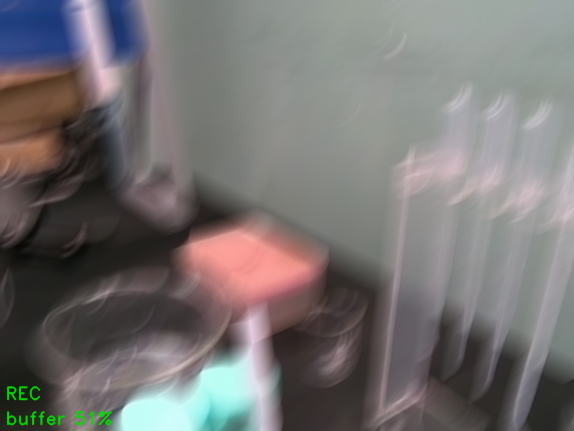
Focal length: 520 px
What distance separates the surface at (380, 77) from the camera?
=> 0.838 m
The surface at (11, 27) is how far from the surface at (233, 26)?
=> 0.622 m
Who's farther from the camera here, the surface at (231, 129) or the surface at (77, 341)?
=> the surface at (231, 129)
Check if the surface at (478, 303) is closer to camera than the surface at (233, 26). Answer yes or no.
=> yes
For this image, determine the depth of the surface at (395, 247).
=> 0.306 m
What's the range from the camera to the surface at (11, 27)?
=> 0.553 m
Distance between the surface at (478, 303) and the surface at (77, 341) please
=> 0.575 m
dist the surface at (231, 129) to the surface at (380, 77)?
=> 0.469 m
